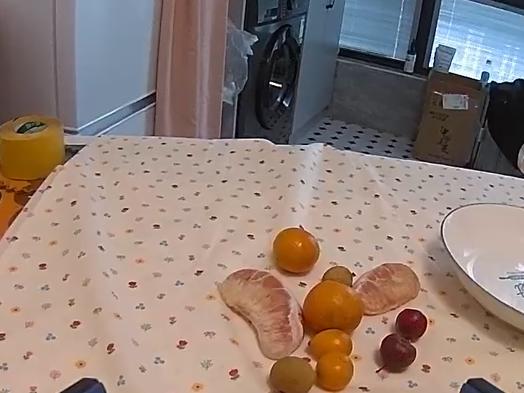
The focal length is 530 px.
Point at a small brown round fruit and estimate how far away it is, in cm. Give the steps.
Position in the image: (292, 374)
Opposite edges: (272, 366), (312, 384)
Span in pixels = sqrt((312 - 272)^2 + (384 - 366)^2) = 44 px
Physical span ≈ 2.8 cm
Distance = focal length * physical span / span in pixels = 530 * 2.8 / 44 = 33.7 cm
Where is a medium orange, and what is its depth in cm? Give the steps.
Position in the image: (332, 303)
Opposite edges: (303, 304), (362, 308)
Span in pixels = sqrt((362 - 303)^2 + (308 - 304)^2) = 59 px
Physical span ≈ 4.2 cm
Distance = focal length * physical span / span in pixels = 530 * 4.2 / 59 = 37.7 cm
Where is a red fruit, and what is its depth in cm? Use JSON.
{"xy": [411, 322], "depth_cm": 38.5}
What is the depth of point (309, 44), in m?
2.308
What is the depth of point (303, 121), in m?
2.595
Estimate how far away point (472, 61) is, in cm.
270.3
